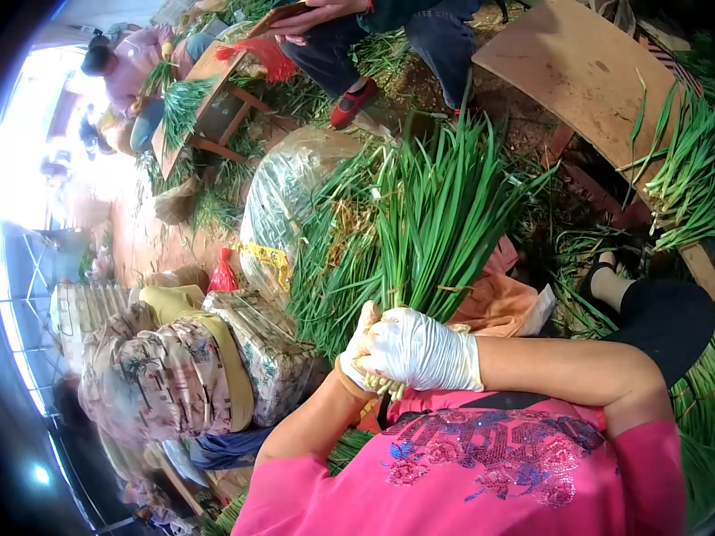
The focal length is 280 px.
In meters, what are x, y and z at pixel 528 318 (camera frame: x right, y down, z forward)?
(0.274, 0.082, 0.375)

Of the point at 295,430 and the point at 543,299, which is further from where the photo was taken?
the point at 543,299

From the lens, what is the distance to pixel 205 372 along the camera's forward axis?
65.4 cm

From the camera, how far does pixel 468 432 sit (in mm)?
193

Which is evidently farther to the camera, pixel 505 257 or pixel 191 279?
pixel 191 279

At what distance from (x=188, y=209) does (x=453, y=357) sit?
168.7cm

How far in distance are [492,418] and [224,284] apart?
123.8 cm

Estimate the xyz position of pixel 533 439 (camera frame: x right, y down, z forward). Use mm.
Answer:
(142, 145, 160)

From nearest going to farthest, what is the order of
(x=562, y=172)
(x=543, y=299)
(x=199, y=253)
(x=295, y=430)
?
1. (x=295, y=430)
2. (x=543, y=299)
3. (x=562, y=172)
4. (x=199, y=253)

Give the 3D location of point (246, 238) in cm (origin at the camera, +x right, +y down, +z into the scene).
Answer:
(-37.9, -10.0, 88.2)

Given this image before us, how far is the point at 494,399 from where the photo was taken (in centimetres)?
25.1

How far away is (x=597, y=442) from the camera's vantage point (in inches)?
5.10

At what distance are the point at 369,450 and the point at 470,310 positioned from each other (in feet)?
0.834

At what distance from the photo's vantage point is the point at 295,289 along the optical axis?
83.4cm

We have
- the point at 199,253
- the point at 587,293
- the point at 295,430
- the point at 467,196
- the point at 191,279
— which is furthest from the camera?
the point at 199,253

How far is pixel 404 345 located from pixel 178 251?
67.77 inches

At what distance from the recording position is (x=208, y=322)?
758mm

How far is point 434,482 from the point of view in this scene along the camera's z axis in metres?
0.156

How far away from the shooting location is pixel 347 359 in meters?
0.329

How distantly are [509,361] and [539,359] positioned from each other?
0.107 ft

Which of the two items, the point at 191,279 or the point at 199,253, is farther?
the point at 199,253

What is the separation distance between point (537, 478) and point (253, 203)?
93.2 centimetres

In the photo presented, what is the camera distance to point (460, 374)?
265mm
